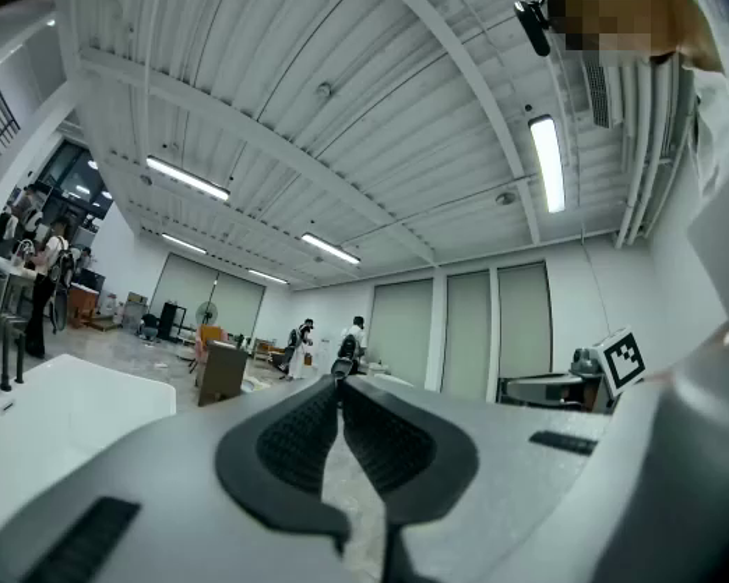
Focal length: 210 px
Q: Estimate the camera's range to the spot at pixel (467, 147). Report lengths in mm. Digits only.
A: 1694
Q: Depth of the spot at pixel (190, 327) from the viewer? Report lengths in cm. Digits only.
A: 488.0
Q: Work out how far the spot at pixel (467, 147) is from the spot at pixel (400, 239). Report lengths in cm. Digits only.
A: 163.6
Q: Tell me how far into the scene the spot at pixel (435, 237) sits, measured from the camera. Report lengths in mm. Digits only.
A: 3353
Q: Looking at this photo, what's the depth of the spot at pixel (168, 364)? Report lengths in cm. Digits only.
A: 275.7
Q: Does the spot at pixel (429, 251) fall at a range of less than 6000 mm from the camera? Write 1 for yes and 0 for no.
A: 1
